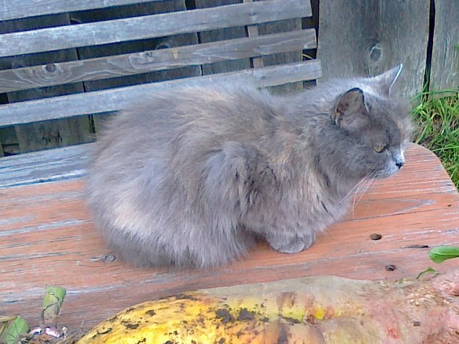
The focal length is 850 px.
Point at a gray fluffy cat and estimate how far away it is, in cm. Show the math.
Position in the image: (241, 165)
Endpoints: (88, 204), (410, 123)
Apparent size = sqrt((410 - 88)^2 + (204 - 123)^2) = 332 px
Actual size ≈ 36.0 cm
Distance from the camera = focal length * actual size / apparent size = 850 * 36.0 / 332 = 92.2 cm
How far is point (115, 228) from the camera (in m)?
0.882
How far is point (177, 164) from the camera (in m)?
0.901
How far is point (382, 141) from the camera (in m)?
0.948
